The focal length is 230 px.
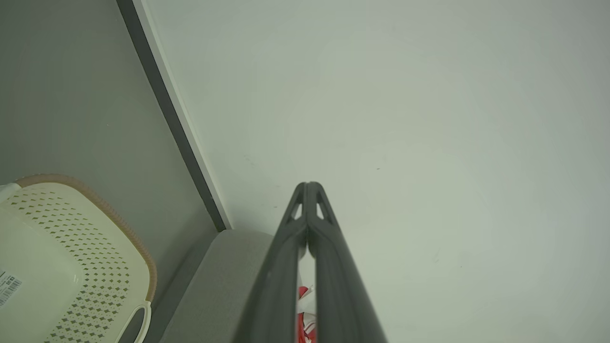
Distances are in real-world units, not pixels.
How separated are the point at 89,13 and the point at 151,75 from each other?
158 millimetres

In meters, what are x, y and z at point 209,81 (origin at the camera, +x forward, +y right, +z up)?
(0.557, -0.237, 0.248)

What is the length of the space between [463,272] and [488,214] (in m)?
0.260

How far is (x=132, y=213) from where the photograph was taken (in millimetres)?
553

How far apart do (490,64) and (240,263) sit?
780 millimetres

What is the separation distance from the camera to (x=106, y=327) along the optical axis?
1.243 ft

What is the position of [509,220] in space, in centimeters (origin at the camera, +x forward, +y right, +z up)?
(65.4, 59.0, -11.1)

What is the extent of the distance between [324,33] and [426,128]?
0.331 metres

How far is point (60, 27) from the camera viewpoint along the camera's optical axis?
391mm

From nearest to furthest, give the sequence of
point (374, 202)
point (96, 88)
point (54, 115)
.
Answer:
point (54, 115) < point (96, 88) < point (374, 202)

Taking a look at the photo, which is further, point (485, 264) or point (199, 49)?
point (485, 264)

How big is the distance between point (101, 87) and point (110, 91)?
2.0cm

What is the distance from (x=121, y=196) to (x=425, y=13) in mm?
785

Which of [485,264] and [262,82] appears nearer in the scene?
[262,82]

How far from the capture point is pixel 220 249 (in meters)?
0.690

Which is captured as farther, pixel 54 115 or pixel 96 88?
pixel 96 88

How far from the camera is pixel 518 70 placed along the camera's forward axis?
1.606 ft

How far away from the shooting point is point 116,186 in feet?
1.677

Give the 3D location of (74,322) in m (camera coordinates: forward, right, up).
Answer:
(0.379, -0.413, -0.250)

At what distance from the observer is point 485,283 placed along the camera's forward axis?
797 mm

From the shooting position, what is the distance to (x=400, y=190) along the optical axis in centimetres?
65.4

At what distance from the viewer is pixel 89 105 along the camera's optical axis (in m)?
0.455

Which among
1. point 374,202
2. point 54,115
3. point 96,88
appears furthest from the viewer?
point 374,202
